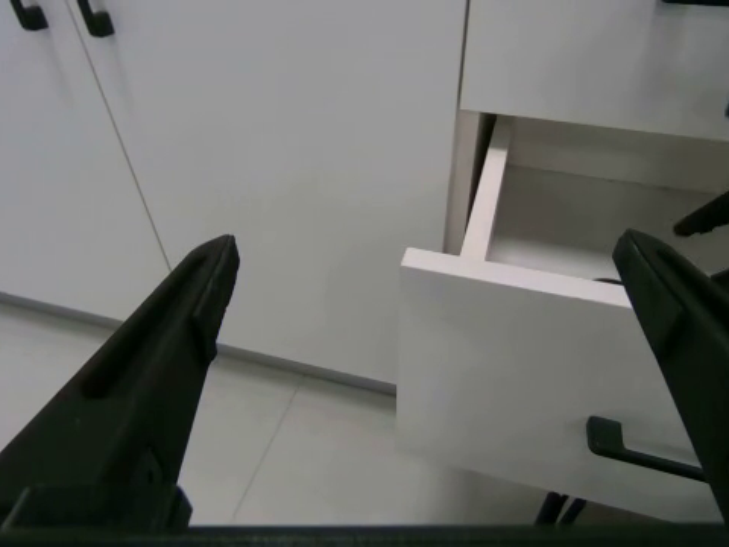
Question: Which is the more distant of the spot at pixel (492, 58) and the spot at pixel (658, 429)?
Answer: The spot at pixel (492, 58)

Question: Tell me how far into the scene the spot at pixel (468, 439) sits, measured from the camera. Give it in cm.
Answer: About 38.3 cm

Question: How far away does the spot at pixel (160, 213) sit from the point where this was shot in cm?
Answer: About 62.1 cm

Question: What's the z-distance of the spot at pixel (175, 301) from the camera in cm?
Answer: About 10.3 cm

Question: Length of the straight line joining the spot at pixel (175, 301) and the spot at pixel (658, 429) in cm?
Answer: About 32.3 cm

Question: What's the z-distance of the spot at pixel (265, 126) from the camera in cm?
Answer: About 49.9 cm

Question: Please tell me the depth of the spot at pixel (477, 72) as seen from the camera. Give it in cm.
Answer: About 40.6 cm

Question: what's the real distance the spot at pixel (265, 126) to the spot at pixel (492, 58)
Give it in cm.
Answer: About 23.0 cm

